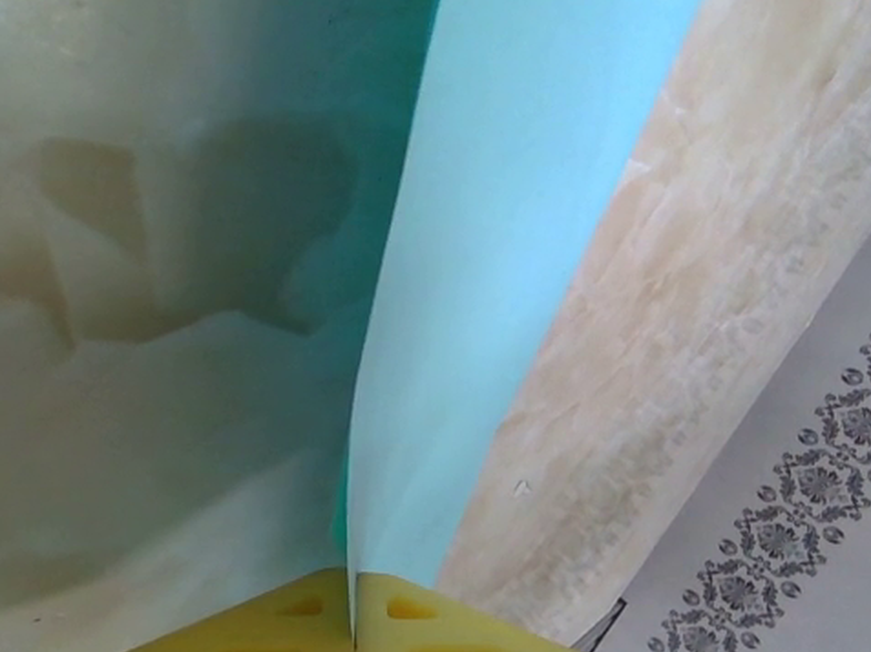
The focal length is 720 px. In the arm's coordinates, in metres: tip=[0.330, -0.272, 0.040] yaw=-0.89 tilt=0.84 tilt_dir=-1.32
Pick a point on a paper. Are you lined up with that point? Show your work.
Paper: pixel (570, 2)
Spot straight below the gripper: (236, 497)
Offset right in the picture ≈ 0.062 m
Offset up in the picture ≈ 0.056 m
Picture right, in the arm's axes = (cos(yaw), sin(yaw)) = (cos(-0.89), sin(-0.89)) = (0.629, -0.777)
Picture up, in the arm's axes = (-sin(yaw), cos(yaw)) = (0.777, 0.629)
Move = offset right * picture right + offset up * picture up = 0.062 * (0.629, -0.777) + 0.056 * (0.777, 0.629) = (0.083, -0.013) m
New position = tip + move = (0.330, -0.272) + (0.083, -0.013) = (0.413, -0.285) m
Length of the move = sqrt(0.083^2 + (-0.013)^2) = 0.084 m
Lined up (within 0.02 m)? 0.084 >= 0.02, so no
